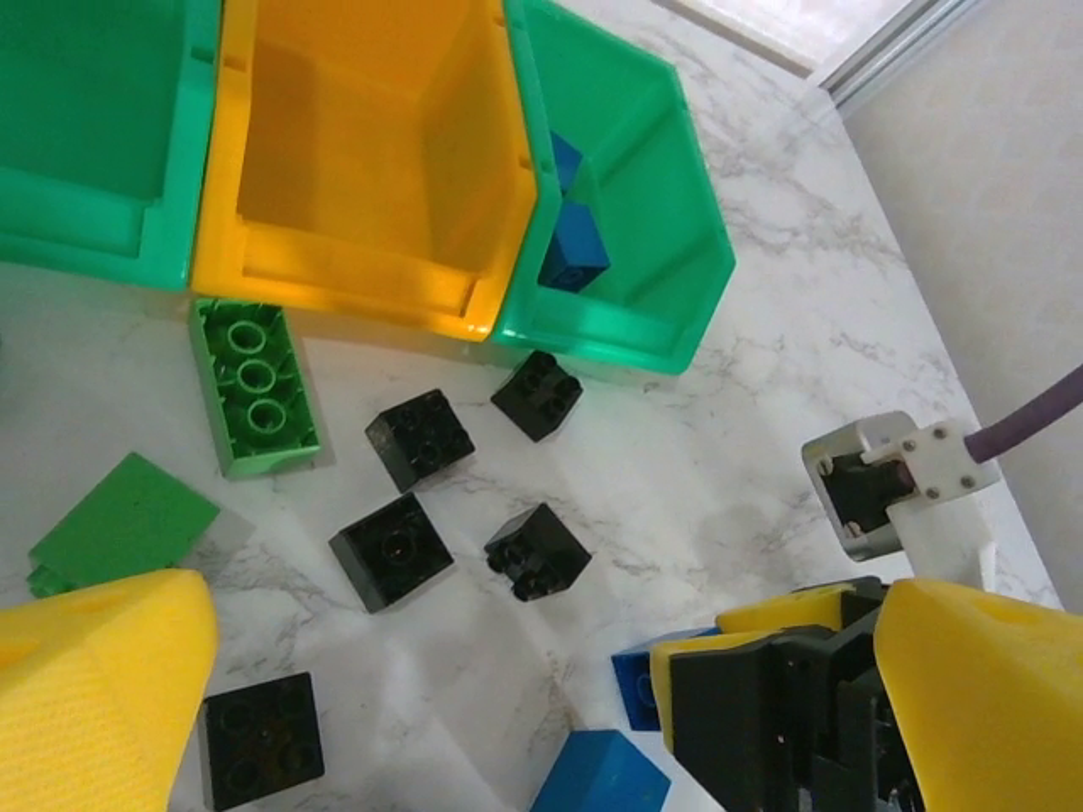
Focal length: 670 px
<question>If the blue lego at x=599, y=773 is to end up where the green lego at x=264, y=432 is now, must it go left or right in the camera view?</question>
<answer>left</answer>
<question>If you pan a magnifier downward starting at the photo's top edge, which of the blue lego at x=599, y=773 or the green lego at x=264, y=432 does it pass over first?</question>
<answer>the green lego</answer>
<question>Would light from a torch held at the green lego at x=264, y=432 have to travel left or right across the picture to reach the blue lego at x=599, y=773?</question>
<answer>right</answer>
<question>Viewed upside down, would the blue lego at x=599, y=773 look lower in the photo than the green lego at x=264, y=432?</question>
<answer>no</answer>
